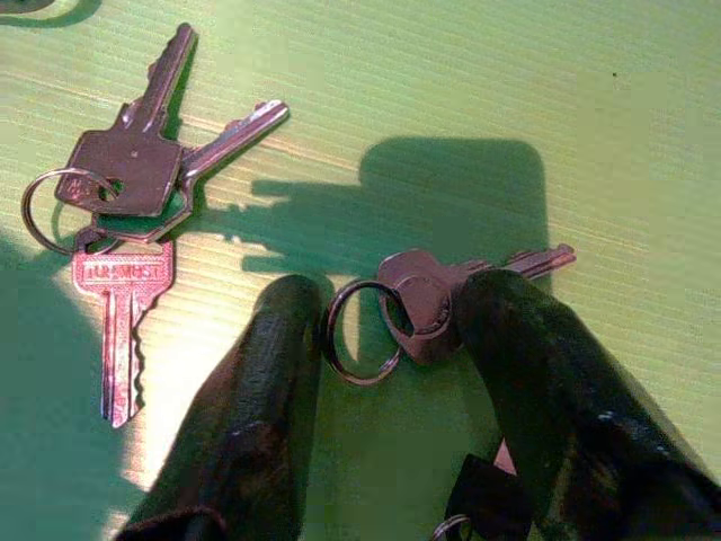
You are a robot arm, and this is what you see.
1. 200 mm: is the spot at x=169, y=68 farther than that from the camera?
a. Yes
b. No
b. No
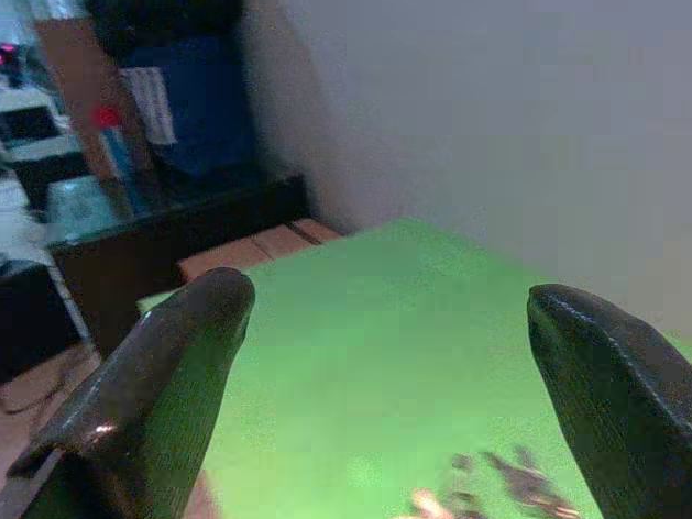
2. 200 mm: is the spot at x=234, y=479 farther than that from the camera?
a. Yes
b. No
a. Yes
